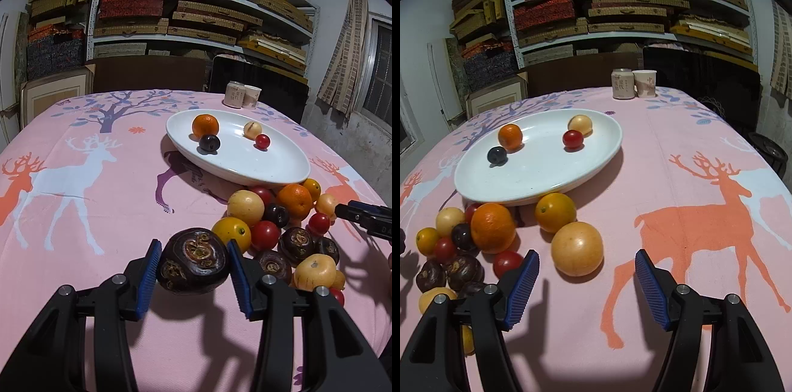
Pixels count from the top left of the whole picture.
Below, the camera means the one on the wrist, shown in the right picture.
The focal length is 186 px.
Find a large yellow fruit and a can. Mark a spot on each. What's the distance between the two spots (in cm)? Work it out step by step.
Large yellow fruit: at (576, 248), depth: about 13.1 cm
Can: at (621, 83), depth: about 42.8 cm
Difference in the image plane: about 38.2 cm
Depth difference = 42.8 - 13.1 = 29.7 cm
Distance = sqrt(difference in the image plane^2 + depth difference^2) = sqrt(38.2^2 + 29.7^2) = 48.4 cm
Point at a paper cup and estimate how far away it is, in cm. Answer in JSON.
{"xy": [644, 82], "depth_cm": 42.2}
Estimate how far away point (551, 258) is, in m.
0.16
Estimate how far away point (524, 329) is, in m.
0.11
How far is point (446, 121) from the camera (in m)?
1.13
